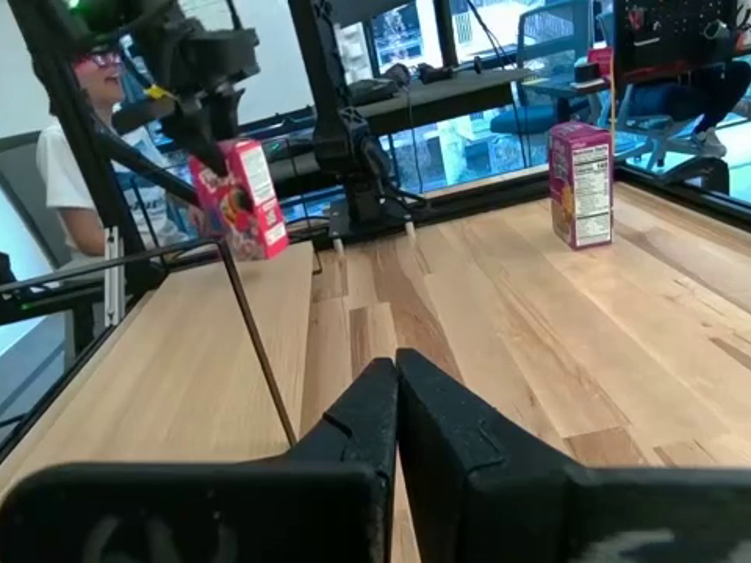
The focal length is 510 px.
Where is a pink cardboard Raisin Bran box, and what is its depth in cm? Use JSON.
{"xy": [581, 141], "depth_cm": 51.1}
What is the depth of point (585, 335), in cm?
41.2
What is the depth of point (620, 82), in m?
2.23
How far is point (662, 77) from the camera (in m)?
2.35
